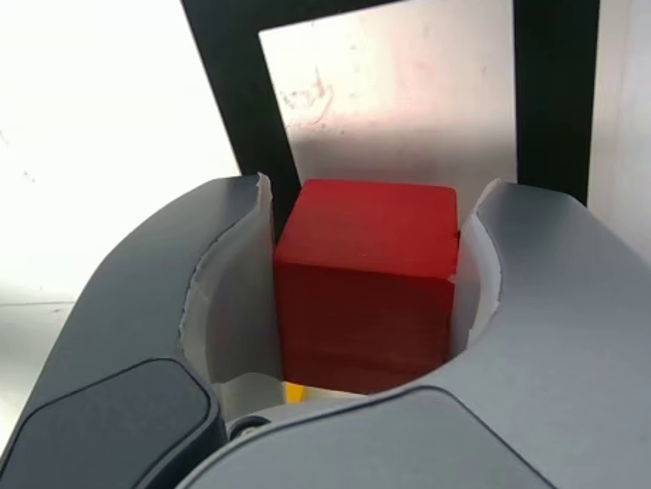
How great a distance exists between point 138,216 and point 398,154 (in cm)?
9.2

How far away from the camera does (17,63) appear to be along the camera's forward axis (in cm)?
15.6

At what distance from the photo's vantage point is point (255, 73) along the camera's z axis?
0.490 feet

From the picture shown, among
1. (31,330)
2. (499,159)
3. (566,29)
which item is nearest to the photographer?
(566,29)

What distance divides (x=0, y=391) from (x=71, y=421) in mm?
261

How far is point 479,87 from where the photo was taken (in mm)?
144

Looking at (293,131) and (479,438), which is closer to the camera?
(479,438)

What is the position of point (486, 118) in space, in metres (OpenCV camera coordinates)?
(0.042, -0.033, 0.149)

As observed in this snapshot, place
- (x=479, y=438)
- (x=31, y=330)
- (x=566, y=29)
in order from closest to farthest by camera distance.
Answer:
1. (x=479, y=438)
2. (x=566, y=29)
3. (x=31, y=330)

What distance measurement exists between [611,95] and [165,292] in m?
0.119

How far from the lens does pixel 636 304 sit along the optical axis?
76mm

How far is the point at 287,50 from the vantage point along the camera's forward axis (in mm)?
144

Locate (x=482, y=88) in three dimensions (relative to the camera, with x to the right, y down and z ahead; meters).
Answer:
(0.040, -0.040, 0.145)

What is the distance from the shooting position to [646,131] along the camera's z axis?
0.481ft

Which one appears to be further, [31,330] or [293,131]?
[31,330]

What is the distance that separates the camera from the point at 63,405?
0.068 m

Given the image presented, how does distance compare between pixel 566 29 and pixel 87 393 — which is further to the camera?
pixel 566 29

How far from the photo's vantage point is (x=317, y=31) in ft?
0.461

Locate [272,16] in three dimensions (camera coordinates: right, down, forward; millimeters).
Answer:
(-14, -58, 139)

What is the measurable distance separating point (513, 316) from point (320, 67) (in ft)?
0.310

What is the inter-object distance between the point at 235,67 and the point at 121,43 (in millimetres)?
33

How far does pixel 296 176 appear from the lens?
6.66 inches
